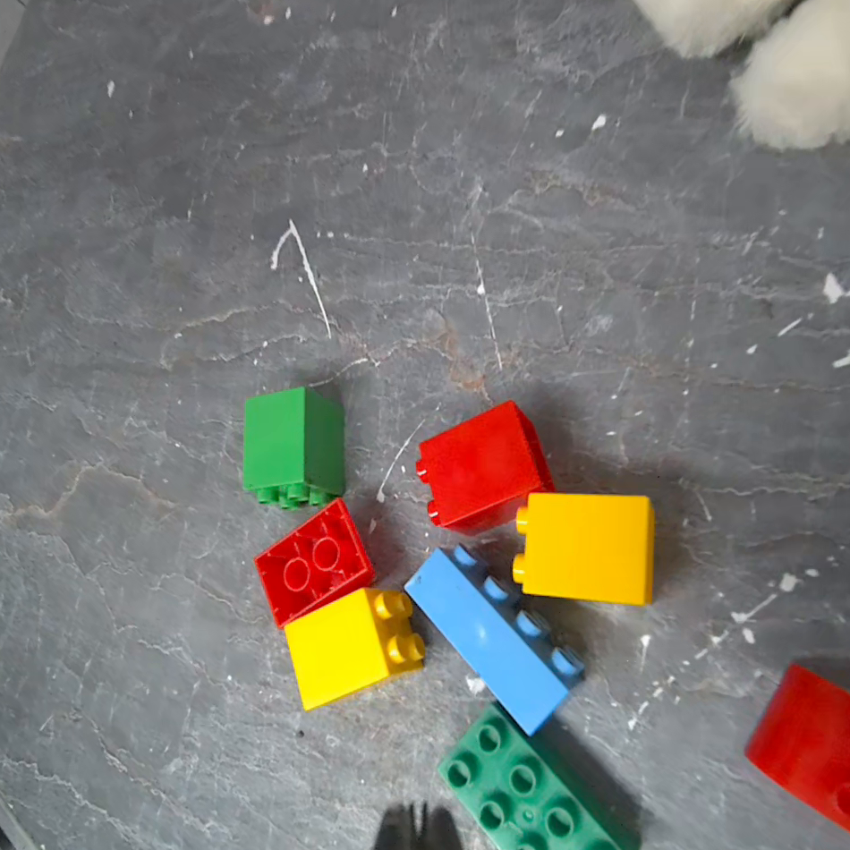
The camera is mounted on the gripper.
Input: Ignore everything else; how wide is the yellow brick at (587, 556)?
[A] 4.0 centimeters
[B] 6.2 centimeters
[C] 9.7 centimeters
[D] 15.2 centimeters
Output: [A] 4.0 centimeters
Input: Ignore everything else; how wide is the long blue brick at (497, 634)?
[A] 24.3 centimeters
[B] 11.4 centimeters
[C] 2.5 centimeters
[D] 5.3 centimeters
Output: [C] 2.5 centimeters
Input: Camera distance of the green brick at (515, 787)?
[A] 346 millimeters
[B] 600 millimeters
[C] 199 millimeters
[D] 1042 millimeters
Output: [C] 199 millimeters
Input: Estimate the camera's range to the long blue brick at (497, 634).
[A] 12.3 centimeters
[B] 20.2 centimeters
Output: [B] 20.2 centimeters
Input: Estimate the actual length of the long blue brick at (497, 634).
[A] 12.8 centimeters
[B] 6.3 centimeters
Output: [B] 6.3 centimeters
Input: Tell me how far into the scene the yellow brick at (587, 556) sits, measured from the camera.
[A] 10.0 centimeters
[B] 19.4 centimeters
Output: [B] 19.4 centimeters
